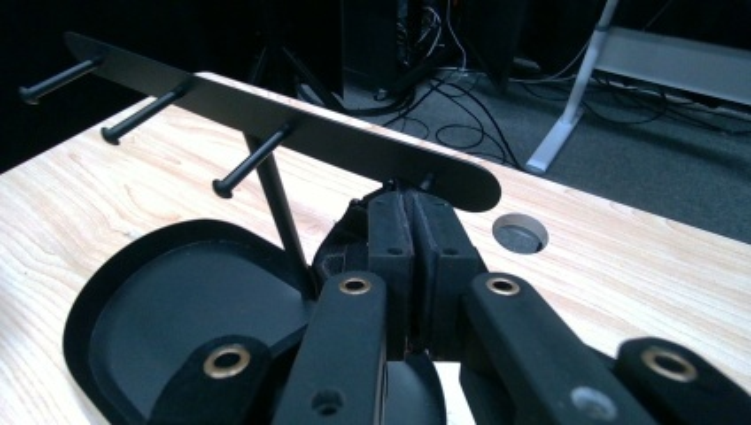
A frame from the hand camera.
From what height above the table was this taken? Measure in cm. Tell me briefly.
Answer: The camera is at 27.6 centimeters.
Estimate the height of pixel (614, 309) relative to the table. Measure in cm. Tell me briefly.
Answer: It's 0.0 centimeters up.
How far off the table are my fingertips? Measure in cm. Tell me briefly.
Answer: The tips are 19.0 centimeters up.
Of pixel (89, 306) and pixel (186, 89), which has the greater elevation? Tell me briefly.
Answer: Pixel (186, 89) is higher.
